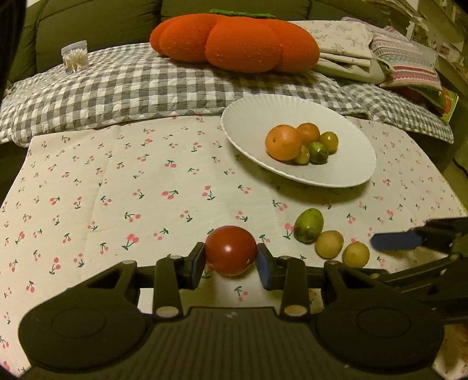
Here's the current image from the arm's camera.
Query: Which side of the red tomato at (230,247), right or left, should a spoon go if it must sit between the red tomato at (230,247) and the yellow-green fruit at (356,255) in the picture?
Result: right
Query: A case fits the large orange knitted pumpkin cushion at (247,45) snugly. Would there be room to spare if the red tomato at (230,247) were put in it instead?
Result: yes
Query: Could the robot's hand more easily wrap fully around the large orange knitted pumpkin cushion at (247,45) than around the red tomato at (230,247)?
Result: no
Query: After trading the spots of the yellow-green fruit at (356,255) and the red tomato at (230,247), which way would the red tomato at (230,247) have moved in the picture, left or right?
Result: right
